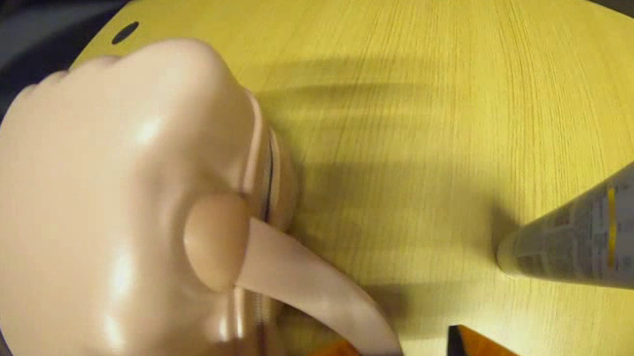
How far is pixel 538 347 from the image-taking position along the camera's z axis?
134 mm

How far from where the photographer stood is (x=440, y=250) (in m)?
0.165

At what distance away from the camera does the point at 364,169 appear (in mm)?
185

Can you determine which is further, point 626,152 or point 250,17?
point 250,17

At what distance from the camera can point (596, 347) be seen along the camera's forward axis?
119 mm

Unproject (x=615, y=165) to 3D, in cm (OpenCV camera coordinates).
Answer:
(20.6, -1.3, 14.4)

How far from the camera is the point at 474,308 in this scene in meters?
0.152

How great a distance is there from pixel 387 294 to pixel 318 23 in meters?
0.225

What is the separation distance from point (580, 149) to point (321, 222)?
184 mm

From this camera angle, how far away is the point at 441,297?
159 millimetres

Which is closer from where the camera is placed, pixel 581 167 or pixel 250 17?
pixel 581 167

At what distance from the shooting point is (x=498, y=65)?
18.0cm

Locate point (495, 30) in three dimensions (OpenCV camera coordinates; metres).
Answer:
(0.128, -0.136, 0.190)

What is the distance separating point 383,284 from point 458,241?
53mm

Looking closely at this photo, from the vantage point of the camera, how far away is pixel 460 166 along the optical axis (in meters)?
0.171

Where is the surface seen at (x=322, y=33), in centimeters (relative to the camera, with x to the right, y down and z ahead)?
(-0.3, -12.4, 21.6)

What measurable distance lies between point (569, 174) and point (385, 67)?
0.151 metres

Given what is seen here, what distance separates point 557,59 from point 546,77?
28mm

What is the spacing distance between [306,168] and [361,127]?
0.147 feet

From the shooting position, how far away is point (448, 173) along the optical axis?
0.172m
